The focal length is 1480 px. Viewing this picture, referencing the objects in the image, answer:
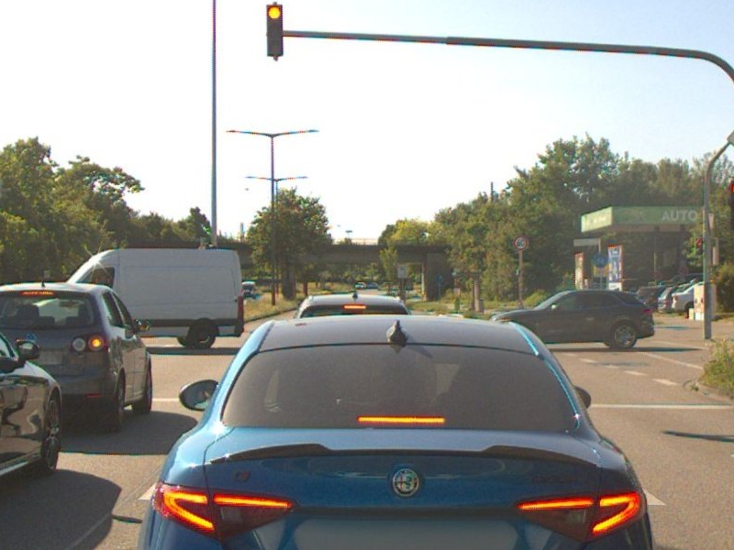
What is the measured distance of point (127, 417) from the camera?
1652 centimetres

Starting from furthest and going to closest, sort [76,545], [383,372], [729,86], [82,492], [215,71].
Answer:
[215,71] → [729,86] → [82,492] → [76,545] → [383,372]

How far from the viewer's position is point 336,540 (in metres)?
4.40

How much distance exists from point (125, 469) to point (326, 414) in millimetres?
8121

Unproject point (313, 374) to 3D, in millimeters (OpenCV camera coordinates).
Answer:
(-182, 322, 5033)

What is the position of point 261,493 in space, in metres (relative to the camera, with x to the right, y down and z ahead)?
(-0.33, 0.65, 4.64)

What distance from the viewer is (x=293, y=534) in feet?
15.0

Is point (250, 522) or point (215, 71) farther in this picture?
point (215, 71)

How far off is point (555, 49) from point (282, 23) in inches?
180

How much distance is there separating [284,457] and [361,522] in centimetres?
32

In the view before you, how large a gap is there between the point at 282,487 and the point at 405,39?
2064 cm

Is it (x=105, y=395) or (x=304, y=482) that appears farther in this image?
(x=105, y=395)

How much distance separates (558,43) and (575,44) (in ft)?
0.96

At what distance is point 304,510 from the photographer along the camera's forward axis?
449cm

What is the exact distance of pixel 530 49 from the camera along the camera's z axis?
975 inches

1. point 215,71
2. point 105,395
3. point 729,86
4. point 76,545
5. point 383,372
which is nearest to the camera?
point 383,372

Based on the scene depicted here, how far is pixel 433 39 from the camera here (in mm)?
24733

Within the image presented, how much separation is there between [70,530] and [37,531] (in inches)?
8.8

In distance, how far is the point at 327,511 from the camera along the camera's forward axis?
179 inches

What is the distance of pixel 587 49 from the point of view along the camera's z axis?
24739 millimetres

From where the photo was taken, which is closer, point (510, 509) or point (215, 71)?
point (510, 509)

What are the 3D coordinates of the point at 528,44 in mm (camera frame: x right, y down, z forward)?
(2698, -3666, 24720)

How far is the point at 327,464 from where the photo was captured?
179 inches
